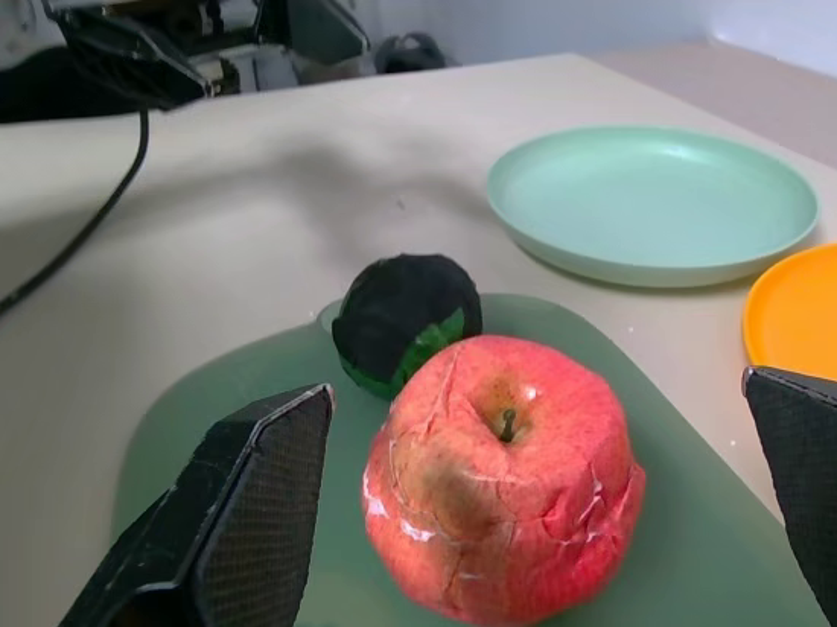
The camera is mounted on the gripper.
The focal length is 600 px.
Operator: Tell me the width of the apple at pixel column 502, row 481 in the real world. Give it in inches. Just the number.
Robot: 3
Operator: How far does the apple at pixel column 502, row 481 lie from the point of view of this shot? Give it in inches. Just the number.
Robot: 6
